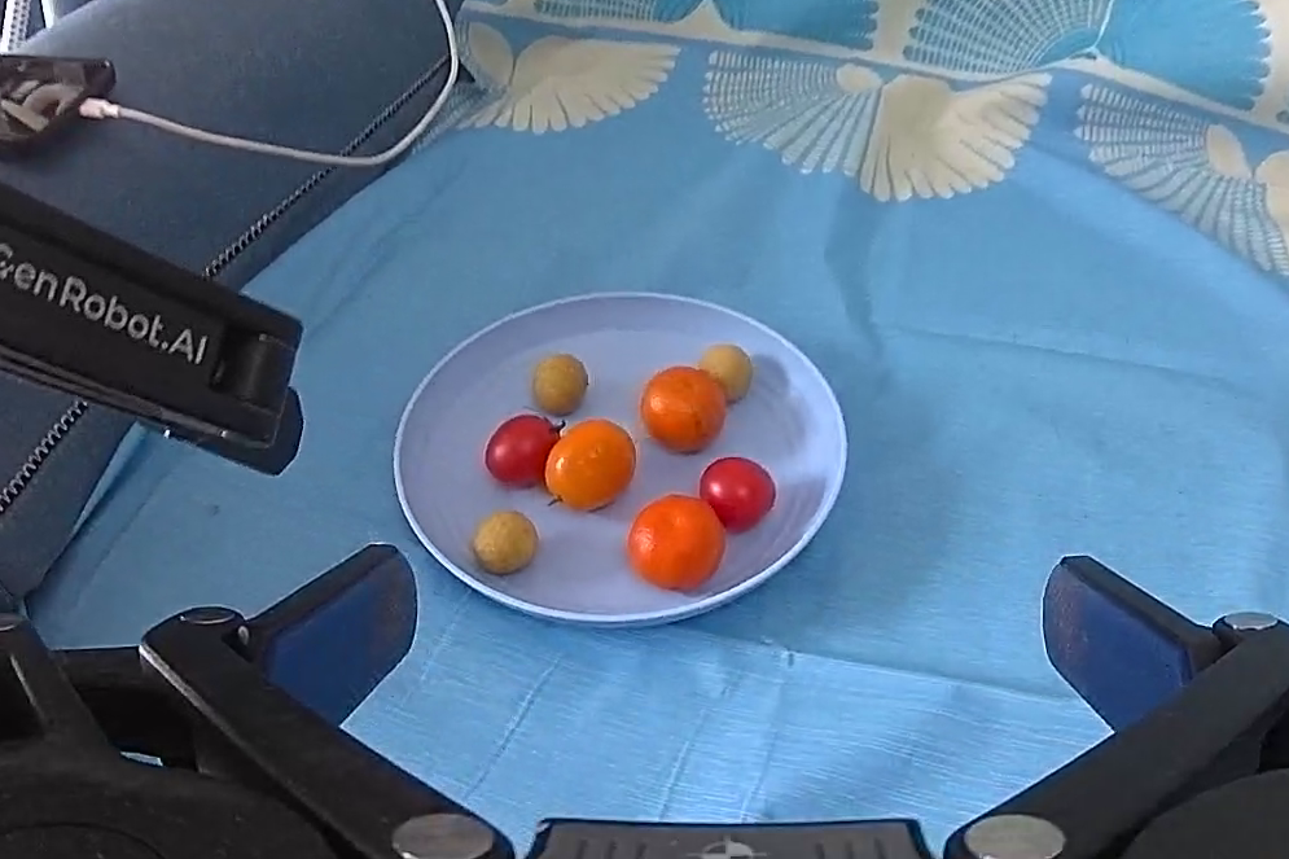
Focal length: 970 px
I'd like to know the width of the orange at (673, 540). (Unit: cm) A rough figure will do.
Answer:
4 centimeters.
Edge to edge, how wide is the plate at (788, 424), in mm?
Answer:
191 millimeters.
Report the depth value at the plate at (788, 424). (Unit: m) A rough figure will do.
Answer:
0.43 meters.
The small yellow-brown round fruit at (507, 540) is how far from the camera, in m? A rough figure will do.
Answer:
0.37 meters.
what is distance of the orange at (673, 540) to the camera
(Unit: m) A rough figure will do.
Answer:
0.36 meters.
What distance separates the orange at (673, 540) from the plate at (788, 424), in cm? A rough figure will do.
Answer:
9 centimeters.
